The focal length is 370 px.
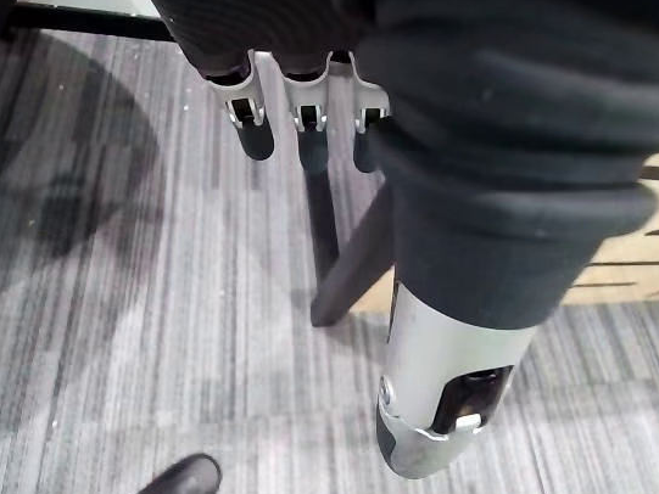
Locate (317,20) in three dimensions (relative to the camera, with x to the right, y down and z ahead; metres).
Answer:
(-0.002, -0.042, 0.069)

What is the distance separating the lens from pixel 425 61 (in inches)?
1.69

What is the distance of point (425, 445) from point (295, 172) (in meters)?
0.625

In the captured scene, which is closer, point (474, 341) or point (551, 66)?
point (551, 66)

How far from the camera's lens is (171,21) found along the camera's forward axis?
7.5cm

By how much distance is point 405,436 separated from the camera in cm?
10.6

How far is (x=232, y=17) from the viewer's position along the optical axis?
0.234 ft

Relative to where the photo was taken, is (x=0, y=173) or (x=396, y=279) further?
(x=0, y=173)

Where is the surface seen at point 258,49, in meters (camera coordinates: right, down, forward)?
(-0.015, -0.042, 0.080)

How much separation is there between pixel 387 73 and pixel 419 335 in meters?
0.055

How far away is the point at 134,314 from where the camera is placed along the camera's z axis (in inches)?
22.38

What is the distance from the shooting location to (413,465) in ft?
0.389

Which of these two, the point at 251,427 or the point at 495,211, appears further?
the point at 251,427

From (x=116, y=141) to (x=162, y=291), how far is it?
0.284 m

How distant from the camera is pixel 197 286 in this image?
59.6cm

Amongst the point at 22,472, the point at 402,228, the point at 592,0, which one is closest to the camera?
the point at 592,0

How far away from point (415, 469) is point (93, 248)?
0.622m

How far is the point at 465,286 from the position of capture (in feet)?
0.210

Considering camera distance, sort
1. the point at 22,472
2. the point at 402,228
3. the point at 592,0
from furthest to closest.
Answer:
the point at 22,472 > the point at 402,228 > the point at 592,0

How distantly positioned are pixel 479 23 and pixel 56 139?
2.577 ft

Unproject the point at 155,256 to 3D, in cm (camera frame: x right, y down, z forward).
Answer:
(-27.6, 1.5, 60.6)

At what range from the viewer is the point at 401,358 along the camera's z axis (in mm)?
92
